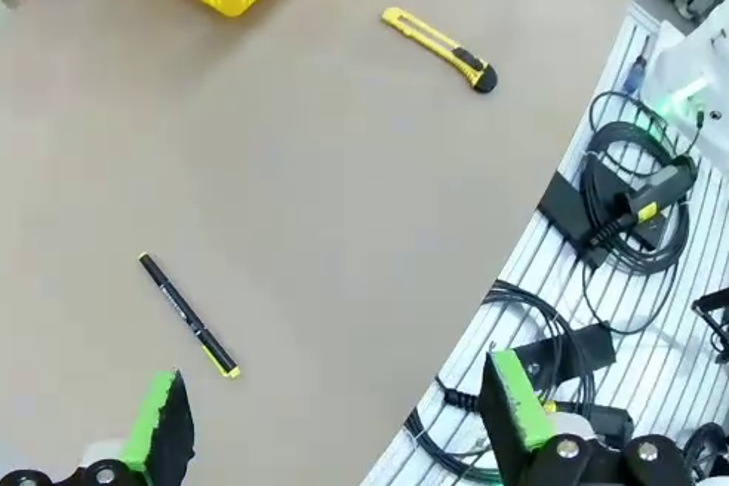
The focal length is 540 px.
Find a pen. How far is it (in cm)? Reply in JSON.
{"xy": [188, 316], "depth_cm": 44.4}
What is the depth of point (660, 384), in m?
0.60
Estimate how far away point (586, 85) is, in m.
0.56
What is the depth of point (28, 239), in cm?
46.2
